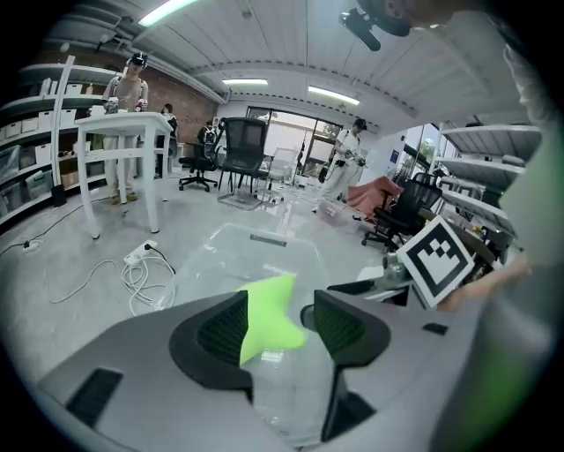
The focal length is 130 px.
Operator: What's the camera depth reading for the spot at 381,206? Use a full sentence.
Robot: From the look of it, the spot at 381,206 is 5.2 feet from the camera.
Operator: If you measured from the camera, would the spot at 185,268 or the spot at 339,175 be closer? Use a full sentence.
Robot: From the camera's viewpoint, the closer of the spot at 185,268 and the spot at 339,175 is the spot at 185,268.
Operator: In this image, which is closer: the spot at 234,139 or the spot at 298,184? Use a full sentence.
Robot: Between the spot at 234,139 and the spot at 298,184, the lens is nearest to the spot at 234,139.
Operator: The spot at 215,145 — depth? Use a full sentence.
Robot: From the viewpoint of this photo, the spot at 215,145 is 5.5 feet away.
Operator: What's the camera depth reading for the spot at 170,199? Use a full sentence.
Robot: In camera coordinates, the spot at 170,199 has a depth of 4.3 feet.
